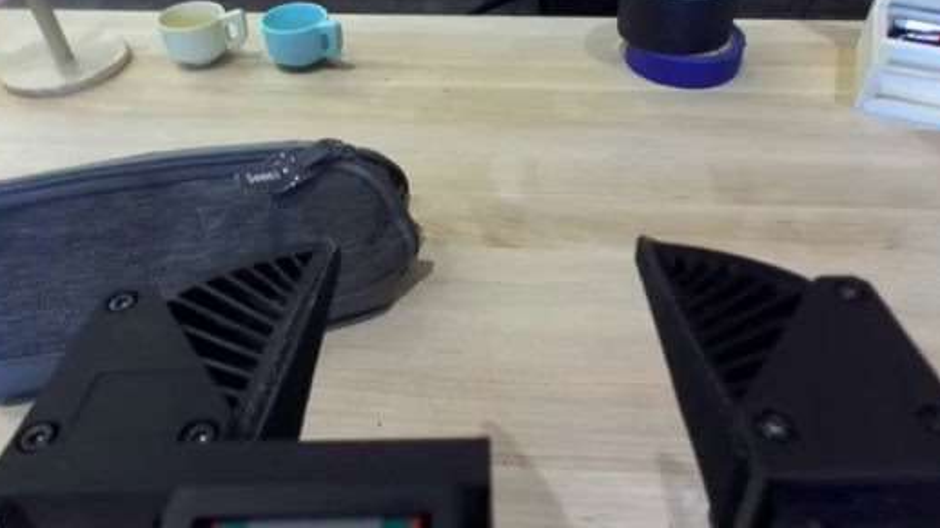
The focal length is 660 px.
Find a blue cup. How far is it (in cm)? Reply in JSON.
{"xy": [300, 31], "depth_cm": 53.8}
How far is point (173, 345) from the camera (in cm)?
12.9
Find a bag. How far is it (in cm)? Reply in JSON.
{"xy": [39, 240], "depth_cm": 30.1}
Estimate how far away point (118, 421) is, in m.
0.111
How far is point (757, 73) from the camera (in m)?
0.553
